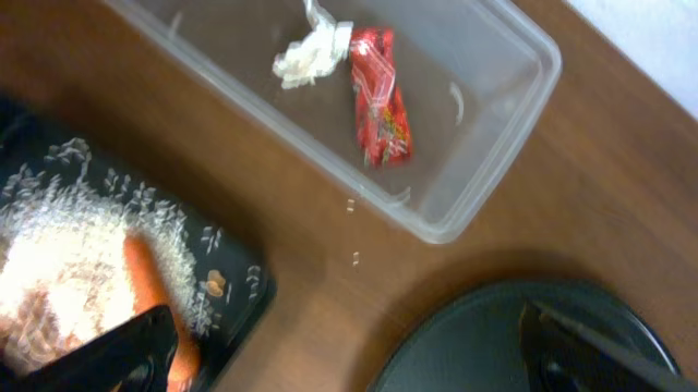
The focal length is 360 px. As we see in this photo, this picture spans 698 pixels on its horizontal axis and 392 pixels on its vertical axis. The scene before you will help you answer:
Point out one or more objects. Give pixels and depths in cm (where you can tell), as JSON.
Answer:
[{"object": "brown table", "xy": [611, 186], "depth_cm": 39.1}, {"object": "crumpled white tissue", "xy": [311, 54], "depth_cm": 33.0}, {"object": "orange carrot", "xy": [153, 289], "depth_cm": 28.0}, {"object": "small black tray", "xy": [237, 277], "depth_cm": 30.8}, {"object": "red shiny wrapper", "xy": [380, 97], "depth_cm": 34.2}, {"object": "clear box", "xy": [496, 120]}]

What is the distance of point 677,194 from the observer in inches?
15.96

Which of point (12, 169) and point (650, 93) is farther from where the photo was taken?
point (650, 93)

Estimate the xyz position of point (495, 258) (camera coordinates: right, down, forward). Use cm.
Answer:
(14.7, 6.3, 35.8)

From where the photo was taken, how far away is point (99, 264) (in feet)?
0.943

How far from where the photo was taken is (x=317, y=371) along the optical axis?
12.46 inches

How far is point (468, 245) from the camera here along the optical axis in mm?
354

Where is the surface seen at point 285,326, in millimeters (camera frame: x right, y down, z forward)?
(-58, 115, 315)

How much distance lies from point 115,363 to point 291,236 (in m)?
0.251

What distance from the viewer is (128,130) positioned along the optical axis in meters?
0.307

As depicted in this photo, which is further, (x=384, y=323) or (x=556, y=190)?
(x=556, y=190)

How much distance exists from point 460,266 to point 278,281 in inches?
6.96

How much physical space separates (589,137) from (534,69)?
165 millimetres

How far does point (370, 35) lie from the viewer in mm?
342

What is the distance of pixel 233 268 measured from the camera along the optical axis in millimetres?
308

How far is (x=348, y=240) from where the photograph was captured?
1.089 ft

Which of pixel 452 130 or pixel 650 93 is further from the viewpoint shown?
pixel 650 93

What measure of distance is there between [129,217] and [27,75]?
0.485ft
